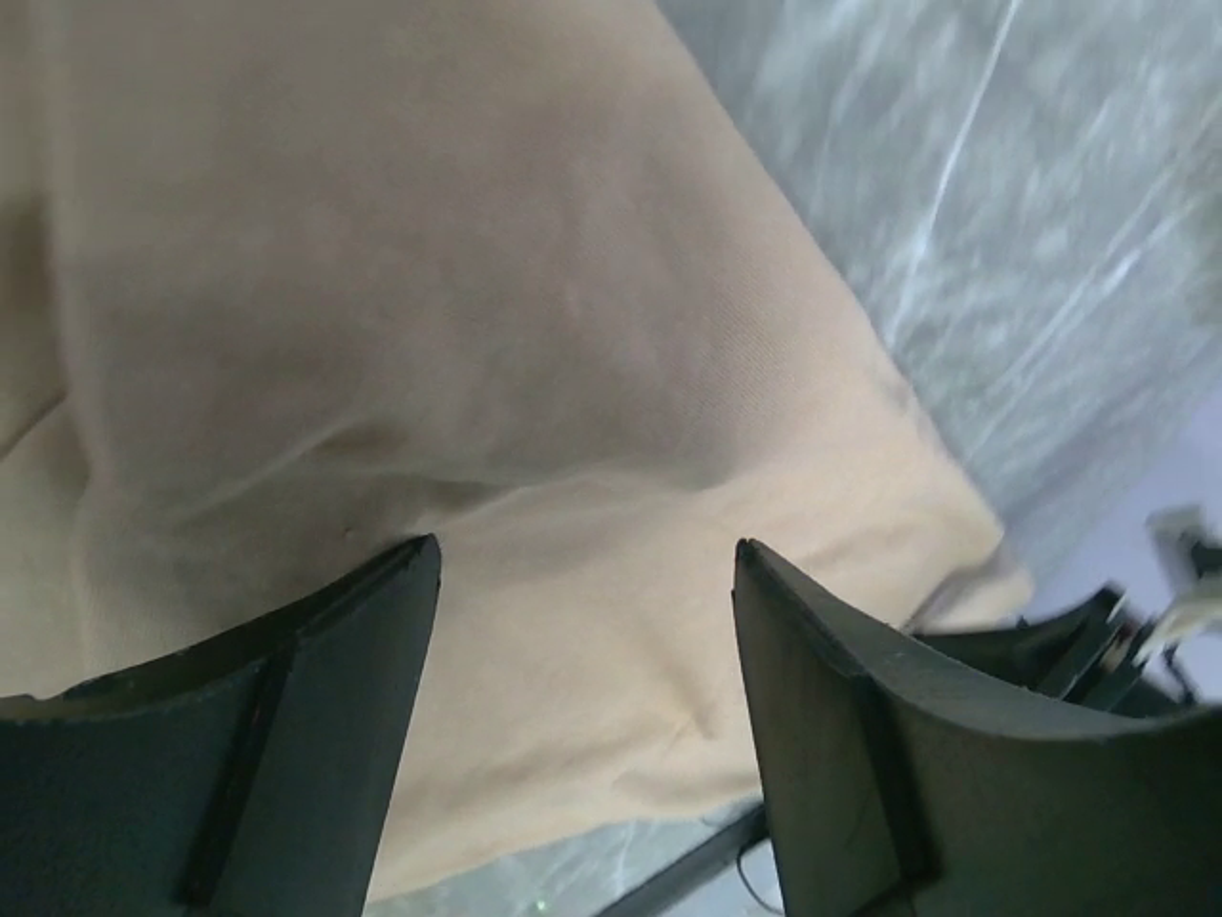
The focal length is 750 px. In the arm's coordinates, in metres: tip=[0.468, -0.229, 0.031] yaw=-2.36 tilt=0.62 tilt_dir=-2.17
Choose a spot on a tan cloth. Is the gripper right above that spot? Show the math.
Tan cloth: pixel (451, 268)
Where the gripper would land: (543, 509)
Gap right in the picture ≈ -0.011 m
Gap up in the picture ≈ 0.059 m
Picture right, in the arm's axes = (cos(yaw), sin(yaw)) = (cos(-2.36), sin(-2.36)) = (-0.710, -0.704)
Picture up, in the arm's axes = (-sin(yaw), cos(yaw)) = (0.704, -0.710)
Move = gap right · picture right + gap up · picture up = -0.011 · (-0.710, -0.704) + 0.059 · (0.704, -0.710) = (0.049, -0.034) m
Goal = tip + move = (0.468, -0.229) + (0.049, -0.034) = (0.517, -0.263) m
Length of the move = √(0.049² + (-0.034)²) = 0.060 m
Lined up (within 0.02 m)? 0.060 ≥ 0.02, so no
